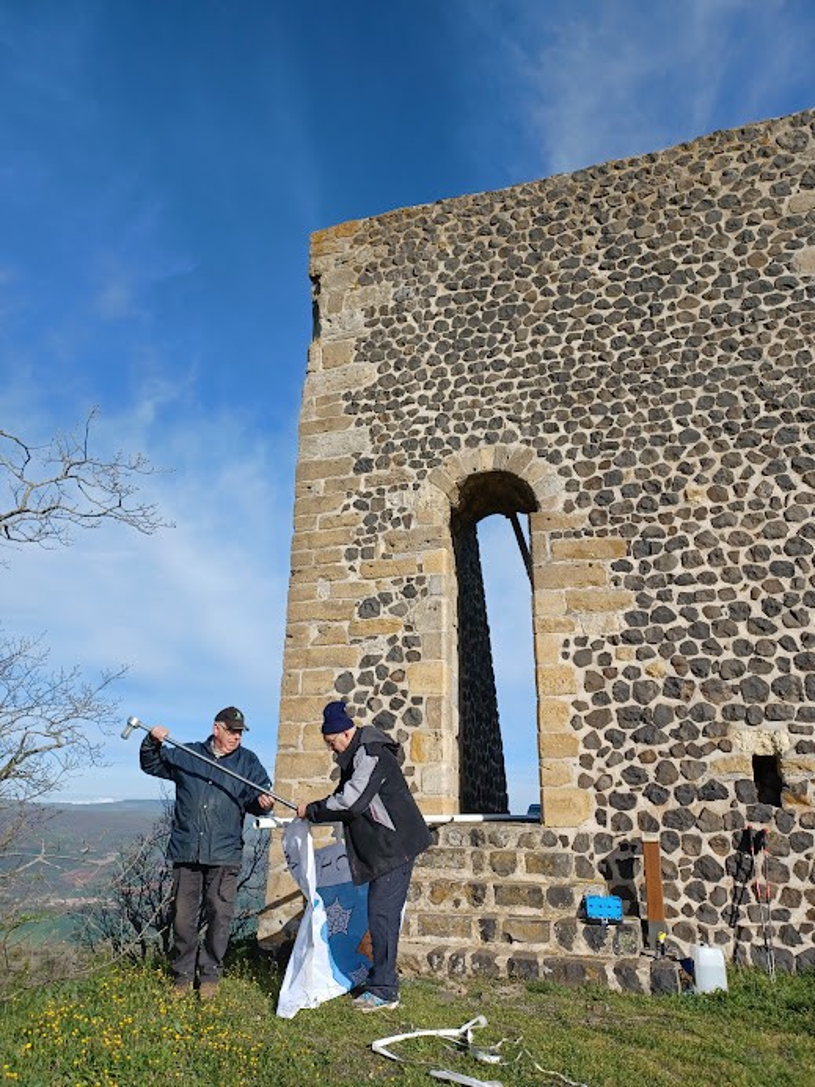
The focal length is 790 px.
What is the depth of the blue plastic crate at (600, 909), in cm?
591.8
